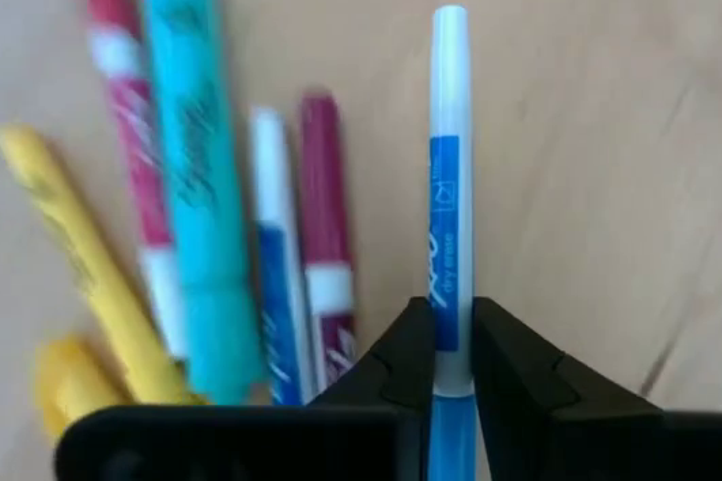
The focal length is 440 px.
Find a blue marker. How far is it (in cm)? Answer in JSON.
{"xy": [450, 166], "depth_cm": 10.3}
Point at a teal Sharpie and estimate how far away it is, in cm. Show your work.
Location: (181, 18)
Opposite edges: (168, 201), (238, 192)
Size in the image = √((238 − 168)² + (201 − 192)²) = 71 px
Physical size ≈ 1.8 cm
Depth = focal length × physical size / size in the image = 440 × 1.8 / 71 = 11.2 cm
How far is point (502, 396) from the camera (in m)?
0.06
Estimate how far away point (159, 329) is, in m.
0.12
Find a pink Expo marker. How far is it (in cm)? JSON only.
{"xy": [114, 30], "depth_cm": 12.5}
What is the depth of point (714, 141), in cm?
13.2
